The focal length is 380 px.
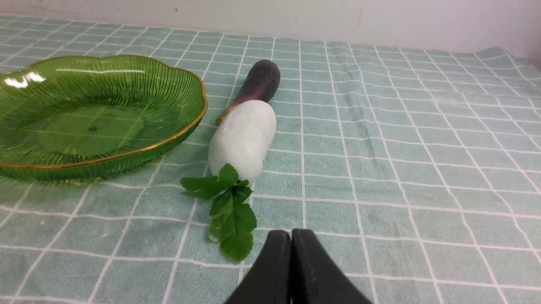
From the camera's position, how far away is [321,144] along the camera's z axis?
1.414 ft

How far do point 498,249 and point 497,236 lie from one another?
0.67 inches

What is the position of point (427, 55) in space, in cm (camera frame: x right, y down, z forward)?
(27.1, -18.9, 70.3)

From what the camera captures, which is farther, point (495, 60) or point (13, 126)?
point (495, 60)

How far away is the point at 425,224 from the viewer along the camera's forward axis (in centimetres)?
33.5

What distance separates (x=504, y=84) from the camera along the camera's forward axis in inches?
24.27

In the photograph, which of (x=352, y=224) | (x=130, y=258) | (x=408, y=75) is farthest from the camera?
(x=408, y=75)

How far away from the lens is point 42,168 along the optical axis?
302mm

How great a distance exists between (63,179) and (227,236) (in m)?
0.149

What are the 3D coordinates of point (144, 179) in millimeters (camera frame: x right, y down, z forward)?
(-125, 19, 358)

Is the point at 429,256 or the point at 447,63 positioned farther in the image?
the point at 447,63

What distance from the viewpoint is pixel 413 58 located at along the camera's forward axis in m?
0.688

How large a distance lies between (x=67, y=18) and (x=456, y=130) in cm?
71.1

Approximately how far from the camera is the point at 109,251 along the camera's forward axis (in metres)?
0.287

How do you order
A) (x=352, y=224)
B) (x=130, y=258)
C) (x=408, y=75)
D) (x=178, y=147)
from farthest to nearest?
(x=408, y=75) → (x=178, y=147) → (x=352, y=224) → (x=130, y=258)

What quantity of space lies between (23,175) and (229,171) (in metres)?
0.170

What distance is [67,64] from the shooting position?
474 millimetres

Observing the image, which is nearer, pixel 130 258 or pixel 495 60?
pixel 130 258

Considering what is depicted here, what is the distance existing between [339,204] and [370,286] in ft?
0.282

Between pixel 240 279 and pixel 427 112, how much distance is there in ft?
1.190

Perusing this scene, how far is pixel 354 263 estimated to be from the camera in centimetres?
29.4

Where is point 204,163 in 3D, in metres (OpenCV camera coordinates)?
(-0.074, 0.005, 0.379)

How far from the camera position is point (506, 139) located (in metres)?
0.469
